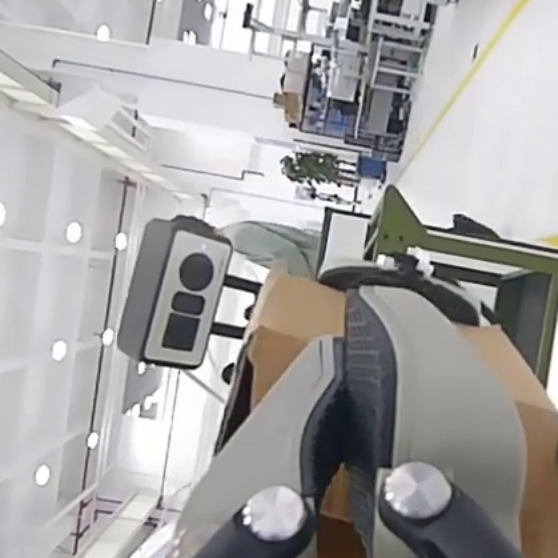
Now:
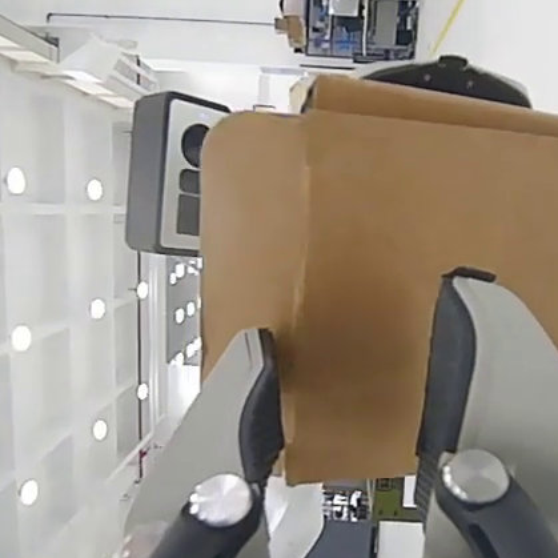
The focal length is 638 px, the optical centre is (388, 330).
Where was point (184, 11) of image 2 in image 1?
[188, 75]
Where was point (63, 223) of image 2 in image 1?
[37, 260]
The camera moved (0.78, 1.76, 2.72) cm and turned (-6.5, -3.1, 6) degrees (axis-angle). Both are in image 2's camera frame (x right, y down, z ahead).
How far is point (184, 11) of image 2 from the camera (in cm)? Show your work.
Match in image 1: (188, 75)
Lens distortion: too large to triangulate
Estimated depth ≈ 406.7 cm
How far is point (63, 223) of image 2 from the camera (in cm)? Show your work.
Match in image 1: (37, 260)
Lens distortion: too large to triangulate
Estimated depth ≈ 529.2 cm
